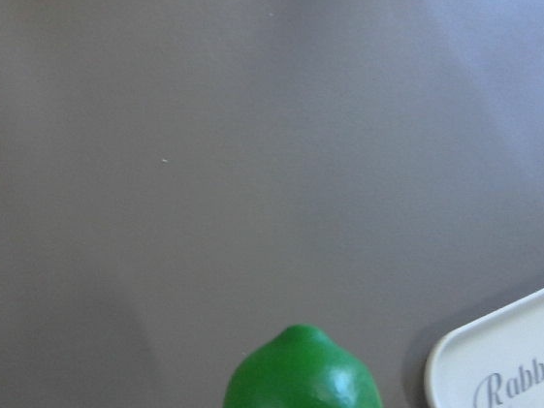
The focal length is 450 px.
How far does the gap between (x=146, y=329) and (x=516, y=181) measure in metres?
0.278

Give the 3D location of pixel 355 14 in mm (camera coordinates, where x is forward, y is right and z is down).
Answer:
(359, 66, -149)

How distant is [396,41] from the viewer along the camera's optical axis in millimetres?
357

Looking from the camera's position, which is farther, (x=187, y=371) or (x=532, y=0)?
(x=532, y=0)

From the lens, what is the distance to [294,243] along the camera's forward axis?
0.287 m

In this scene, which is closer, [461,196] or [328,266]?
[328,266]

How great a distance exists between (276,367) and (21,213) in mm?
204

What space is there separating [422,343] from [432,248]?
63 mm

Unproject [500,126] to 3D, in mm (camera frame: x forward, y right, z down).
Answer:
(348, 176, -60)

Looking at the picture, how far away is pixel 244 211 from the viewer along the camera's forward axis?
289mm

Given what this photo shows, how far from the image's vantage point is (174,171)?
0.951 feet

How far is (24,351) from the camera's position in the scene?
241mm

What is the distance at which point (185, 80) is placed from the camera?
0.313 m

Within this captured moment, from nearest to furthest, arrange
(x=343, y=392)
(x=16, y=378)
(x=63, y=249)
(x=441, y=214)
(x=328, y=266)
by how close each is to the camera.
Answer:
(x=343, y=392), (x=16, y=378), (x=63, y=249), (x=328, y=266), (x=441, y=214)

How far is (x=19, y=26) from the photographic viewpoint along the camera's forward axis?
12.00 inches

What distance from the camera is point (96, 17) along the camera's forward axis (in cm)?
31.7

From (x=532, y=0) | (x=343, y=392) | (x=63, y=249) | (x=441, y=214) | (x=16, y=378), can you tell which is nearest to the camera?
(x=343, y=392)

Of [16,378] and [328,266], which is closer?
[16,378]

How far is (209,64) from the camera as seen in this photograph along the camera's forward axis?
0.321m

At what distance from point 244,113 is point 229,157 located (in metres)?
0.035

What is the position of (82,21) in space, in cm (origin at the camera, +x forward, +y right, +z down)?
(31.4, -13.0, -12.6)

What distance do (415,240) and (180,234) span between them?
0.155m

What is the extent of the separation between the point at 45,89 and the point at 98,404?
197 mm
